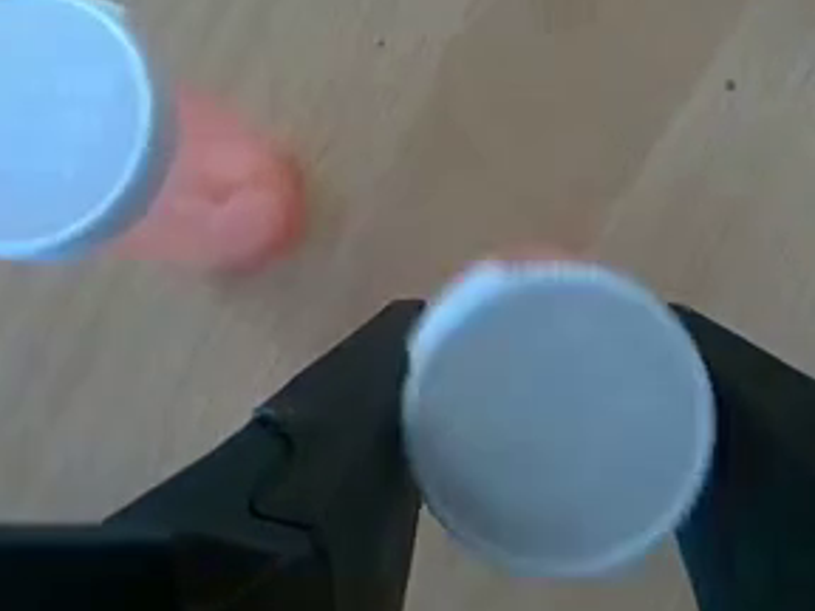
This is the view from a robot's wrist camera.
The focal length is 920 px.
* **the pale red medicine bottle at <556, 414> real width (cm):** 2.7
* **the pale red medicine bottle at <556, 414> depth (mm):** 78
